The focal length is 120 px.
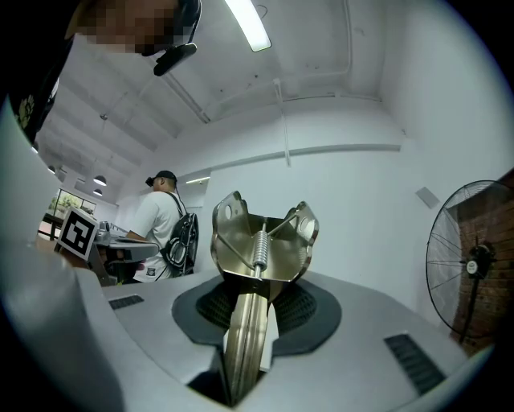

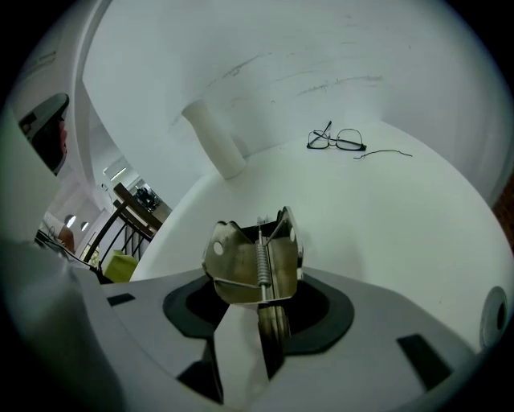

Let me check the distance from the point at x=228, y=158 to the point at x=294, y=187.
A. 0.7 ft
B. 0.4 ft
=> A
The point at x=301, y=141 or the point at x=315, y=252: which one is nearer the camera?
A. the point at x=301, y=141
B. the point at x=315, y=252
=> B
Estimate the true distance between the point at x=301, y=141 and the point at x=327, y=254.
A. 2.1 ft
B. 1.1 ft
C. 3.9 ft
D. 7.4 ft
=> B
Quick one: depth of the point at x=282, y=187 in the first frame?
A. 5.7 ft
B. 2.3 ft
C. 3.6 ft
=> C
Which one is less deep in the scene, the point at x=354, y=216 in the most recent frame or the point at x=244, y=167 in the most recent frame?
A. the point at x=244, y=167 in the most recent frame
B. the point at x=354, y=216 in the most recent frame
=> B
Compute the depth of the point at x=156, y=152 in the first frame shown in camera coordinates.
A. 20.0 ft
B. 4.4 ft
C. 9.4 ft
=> C
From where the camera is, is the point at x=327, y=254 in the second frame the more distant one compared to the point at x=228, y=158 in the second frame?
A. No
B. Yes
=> A
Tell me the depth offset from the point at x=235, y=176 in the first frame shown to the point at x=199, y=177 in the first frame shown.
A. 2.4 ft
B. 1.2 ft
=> B
